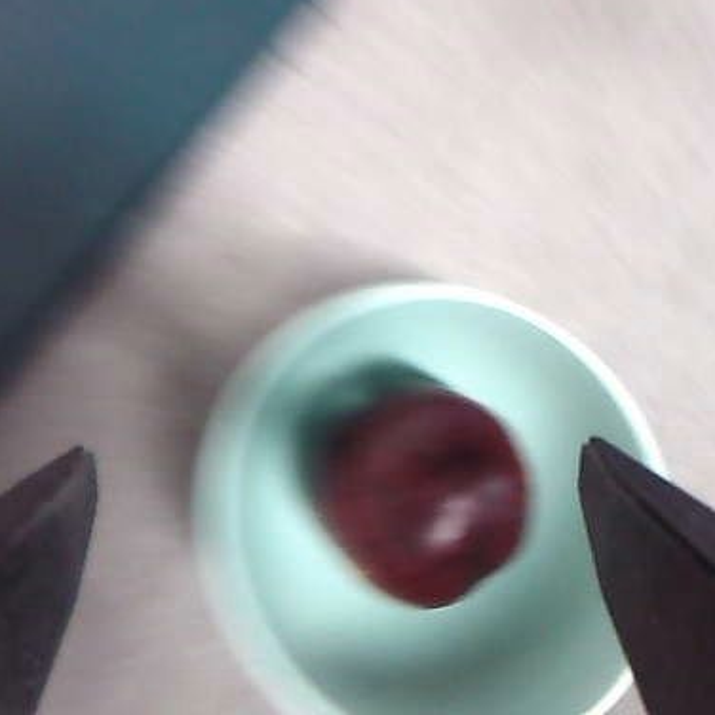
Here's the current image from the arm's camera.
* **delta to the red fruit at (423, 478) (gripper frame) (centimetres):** right by 2.0; down by 6.2; forward by 8.6
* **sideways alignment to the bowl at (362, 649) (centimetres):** right by 0.5
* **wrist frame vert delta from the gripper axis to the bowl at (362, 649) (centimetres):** down by 12.8
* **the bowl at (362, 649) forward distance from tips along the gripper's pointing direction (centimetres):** 9.6
